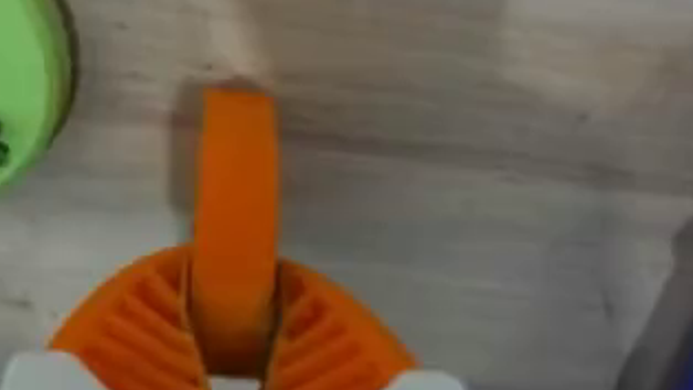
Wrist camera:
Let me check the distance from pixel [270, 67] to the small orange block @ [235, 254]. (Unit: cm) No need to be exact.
7
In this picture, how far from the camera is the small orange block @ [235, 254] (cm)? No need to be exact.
19
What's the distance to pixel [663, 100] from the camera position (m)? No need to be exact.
0.25
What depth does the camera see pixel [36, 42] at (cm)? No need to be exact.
21
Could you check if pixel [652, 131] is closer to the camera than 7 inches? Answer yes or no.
no
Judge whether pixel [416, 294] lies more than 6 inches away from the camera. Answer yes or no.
yes
